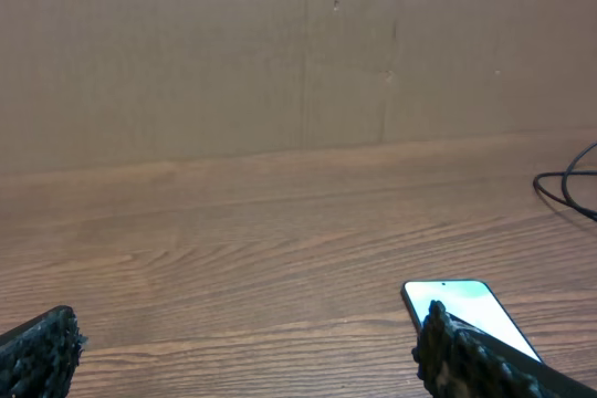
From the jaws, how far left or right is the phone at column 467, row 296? It comes to 185 mm right.
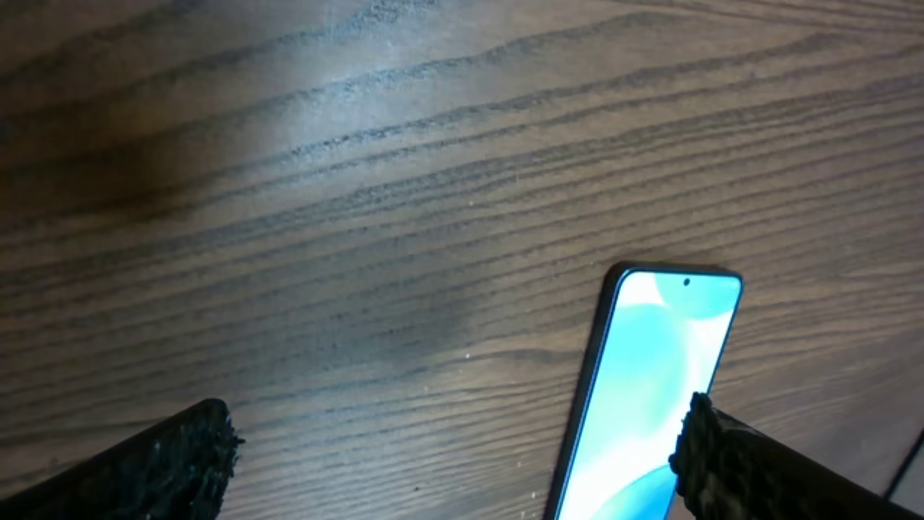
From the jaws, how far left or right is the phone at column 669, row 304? It comes to 89 mm right.
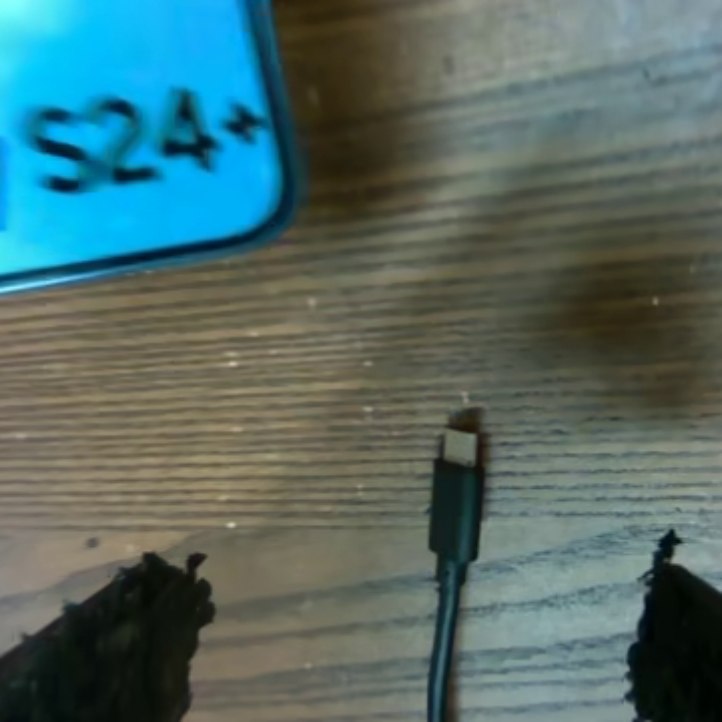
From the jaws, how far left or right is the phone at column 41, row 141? It comes to 41 mm left.
